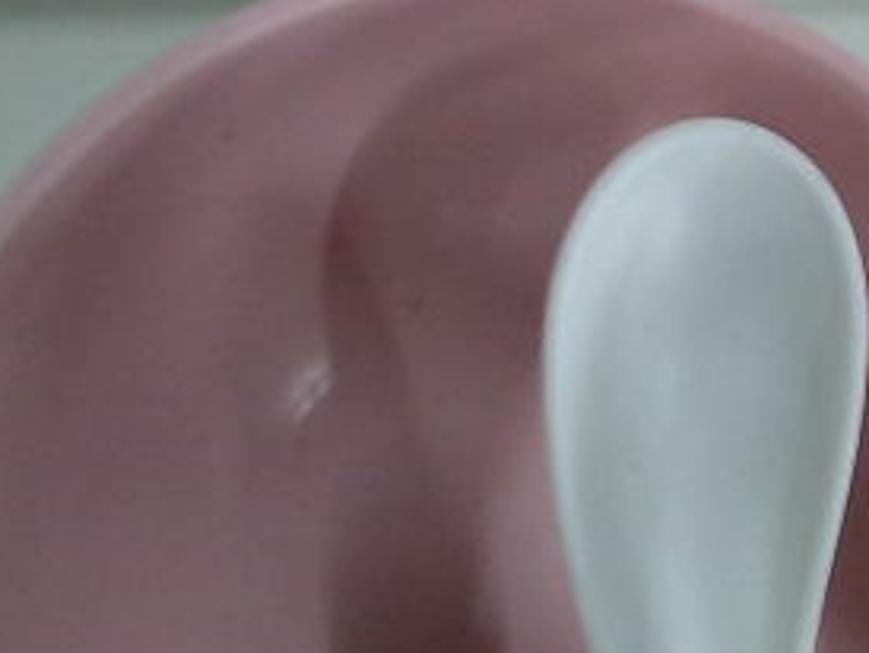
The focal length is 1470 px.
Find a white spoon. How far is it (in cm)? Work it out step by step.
Position in the image: (708, 293)
Edge pixels: (569, 559), (829, 559)
Apparent span = 829 - 569 = 260 px
Real span ~ 2.8 cm
Distance = focal length * real span / apparent span = 1470 * 2.8 / 260 = 15.8 cm
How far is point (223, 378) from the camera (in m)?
0.194
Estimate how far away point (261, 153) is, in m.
0.174
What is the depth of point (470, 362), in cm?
21.7
